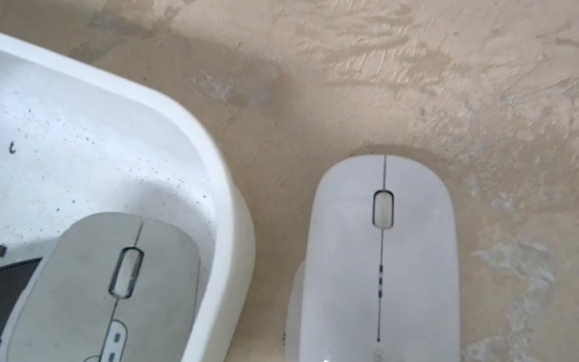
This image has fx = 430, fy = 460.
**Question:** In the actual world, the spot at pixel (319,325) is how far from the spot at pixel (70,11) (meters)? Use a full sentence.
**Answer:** A string stretched from the spot at pixel (319,325) to the spot at pixel (70,11) would measure 0.212 meters.

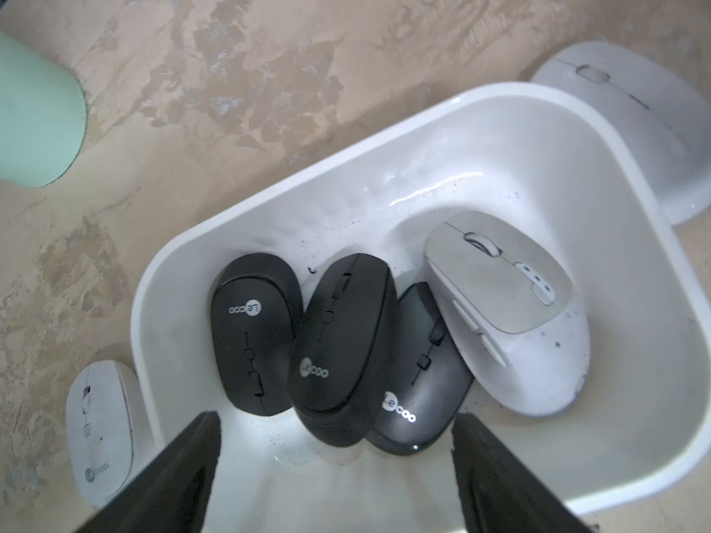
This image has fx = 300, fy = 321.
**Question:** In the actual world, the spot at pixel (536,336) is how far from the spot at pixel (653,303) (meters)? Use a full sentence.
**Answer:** A string stretched from the spot at pixel (536,336) to the spot at pixel (653,303) would measure 0.051 meters.

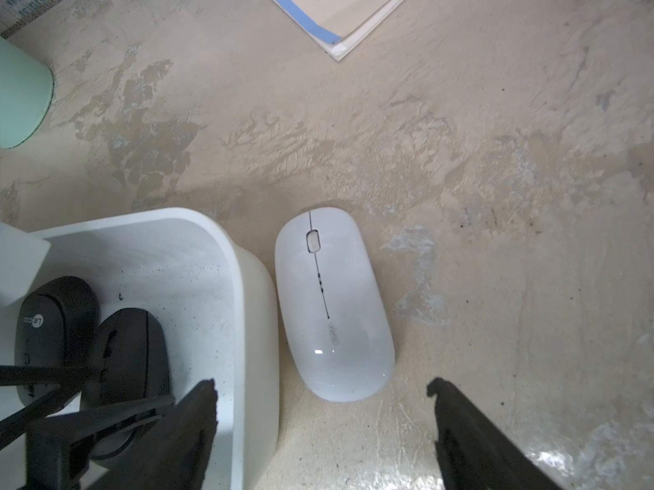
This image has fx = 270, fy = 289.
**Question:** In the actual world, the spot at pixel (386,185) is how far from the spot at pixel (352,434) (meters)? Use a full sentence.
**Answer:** A string stretched from the spot at pixel (386,185) to the spot at pixel (352,434) would measure 0.149 meters.

